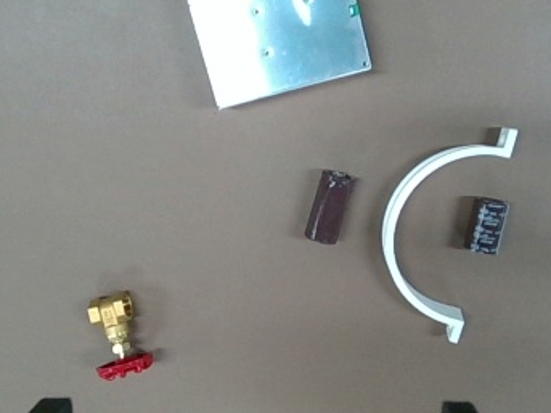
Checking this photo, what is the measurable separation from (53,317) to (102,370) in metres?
0.073

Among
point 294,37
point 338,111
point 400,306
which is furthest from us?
point 400,306

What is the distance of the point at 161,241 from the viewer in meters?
0.580

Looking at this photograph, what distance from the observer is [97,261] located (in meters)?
0.587

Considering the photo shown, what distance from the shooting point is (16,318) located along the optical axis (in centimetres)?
60.2

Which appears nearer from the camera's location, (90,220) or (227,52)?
(227,52)

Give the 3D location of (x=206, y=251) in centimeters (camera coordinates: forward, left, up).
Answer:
(58.1, 6.4, -4.2)

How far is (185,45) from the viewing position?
0.541 m

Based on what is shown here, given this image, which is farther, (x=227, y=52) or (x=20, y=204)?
(x=20, y=204)

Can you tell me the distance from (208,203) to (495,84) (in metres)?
0.277

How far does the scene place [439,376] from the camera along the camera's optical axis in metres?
0.600

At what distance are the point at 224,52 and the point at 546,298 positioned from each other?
0.372 metres

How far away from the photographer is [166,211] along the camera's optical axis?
574 millimetres

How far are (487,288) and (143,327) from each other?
1.074 ft

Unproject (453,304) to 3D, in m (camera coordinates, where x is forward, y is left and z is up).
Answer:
(0.583, -0.168, -0.092)

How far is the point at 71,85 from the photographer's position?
0.552 metres

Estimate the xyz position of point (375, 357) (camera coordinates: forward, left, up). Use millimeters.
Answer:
(598, -96, -145)

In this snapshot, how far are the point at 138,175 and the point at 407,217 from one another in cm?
24.7

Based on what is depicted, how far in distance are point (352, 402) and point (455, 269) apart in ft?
0.543

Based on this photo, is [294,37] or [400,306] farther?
[400,306]

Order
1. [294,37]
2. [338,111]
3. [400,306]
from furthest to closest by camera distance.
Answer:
[400,306]
[338,111]
[294,37]

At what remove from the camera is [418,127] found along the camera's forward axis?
54.9cm

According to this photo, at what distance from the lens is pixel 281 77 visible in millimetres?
506
